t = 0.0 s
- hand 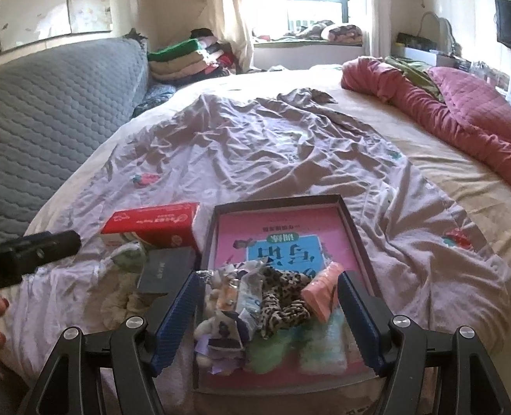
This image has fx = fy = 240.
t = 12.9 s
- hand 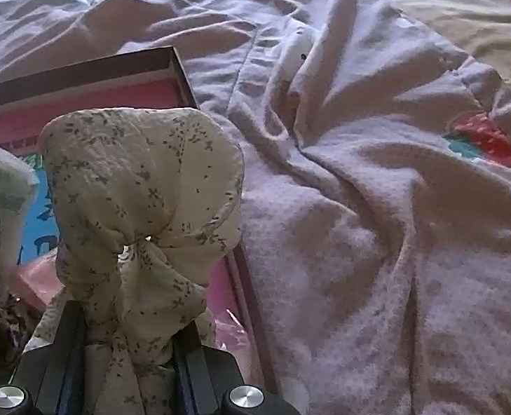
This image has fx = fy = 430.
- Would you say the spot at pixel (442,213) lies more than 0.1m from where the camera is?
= yes
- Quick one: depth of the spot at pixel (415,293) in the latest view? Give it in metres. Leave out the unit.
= 0.208
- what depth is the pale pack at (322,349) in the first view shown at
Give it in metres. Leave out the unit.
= 0.213
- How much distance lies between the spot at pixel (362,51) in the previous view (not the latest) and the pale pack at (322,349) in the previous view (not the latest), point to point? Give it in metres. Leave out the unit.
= 3.339
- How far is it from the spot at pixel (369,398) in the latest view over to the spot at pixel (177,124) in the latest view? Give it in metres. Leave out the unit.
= 0.153
